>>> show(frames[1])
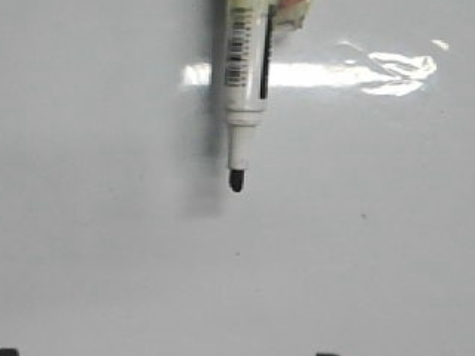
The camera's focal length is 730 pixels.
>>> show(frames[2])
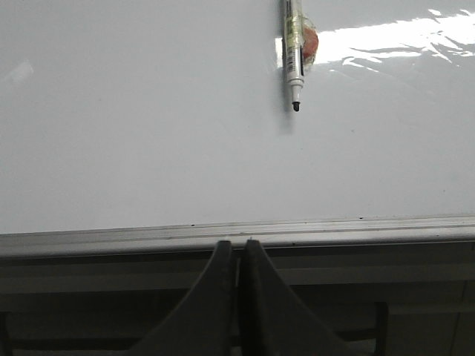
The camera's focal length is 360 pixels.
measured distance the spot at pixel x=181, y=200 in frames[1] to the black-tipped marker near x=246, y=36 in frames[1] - 6.2 cm
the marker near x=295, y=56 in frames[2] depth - 31.1 cm
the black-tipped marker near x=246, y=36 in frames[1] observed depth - 22.4 cm
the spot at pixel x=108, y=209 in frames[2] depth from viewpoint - 31.1 cm
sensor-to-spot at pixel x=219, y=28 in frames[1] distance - 24.4 cm
